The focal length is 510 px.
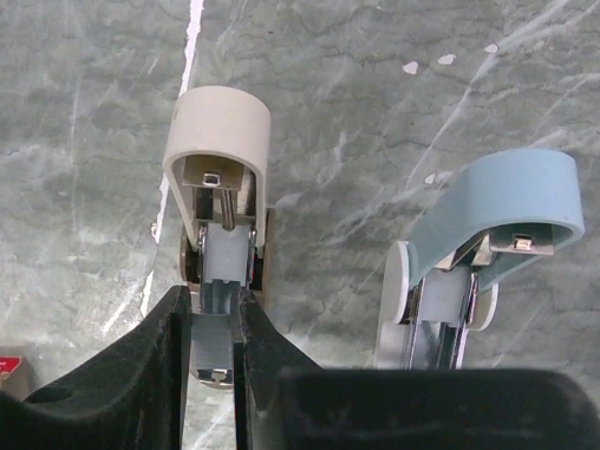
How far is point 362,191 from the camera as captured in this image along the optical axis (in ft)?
0.57

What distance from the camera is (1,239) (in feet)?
0.57

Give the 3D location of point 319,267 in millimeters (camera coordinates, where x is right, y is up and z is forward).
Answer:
(6, -15, 177)

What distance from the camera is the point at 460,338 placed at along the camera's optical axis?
0.16m

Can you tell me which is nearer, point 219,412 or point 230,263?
point 230,263

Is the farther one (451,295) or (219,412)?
(219,412)

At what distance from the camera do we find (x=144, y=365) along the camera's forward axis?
8.6cm

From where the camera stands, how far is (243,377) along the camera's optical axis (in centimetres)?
8.3

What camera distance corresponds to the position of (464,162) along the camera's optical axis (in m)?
0.17

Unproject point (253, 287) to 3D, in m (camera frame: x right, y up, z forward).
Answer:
(-0.015, -0.020, 0.161)

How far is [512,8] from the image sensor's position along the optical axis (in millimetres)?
164

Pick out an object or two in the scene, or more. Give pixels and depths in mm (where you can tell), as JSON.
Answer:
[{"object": "beige stapler", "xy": [220, 145], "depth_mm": 99}, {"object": "light blue stapler", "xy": [478, 240]}]

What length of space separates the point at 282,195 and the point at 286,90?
0.03 meters

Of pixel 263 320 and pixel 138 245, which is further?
pixel 138 245

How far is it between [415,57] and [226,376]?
0.385 ft

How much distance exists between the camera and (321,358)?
184 mm

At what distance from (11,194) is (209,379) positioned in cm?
9.5

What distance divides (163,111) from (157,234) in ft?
0.14
